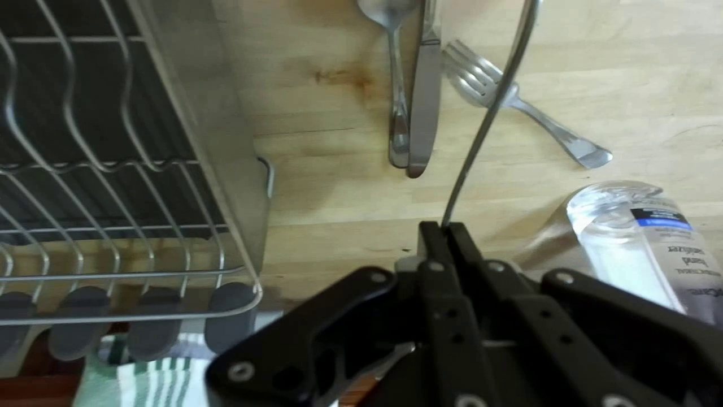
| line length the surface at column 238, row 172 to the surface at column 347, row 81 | 108 mm |
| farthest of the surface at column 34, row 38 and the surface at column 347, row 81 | the surface at column 347, row 81 |
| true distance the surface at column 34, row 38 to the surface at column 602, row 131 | 392 mm |
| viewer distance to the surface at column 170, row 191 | 309 mm |
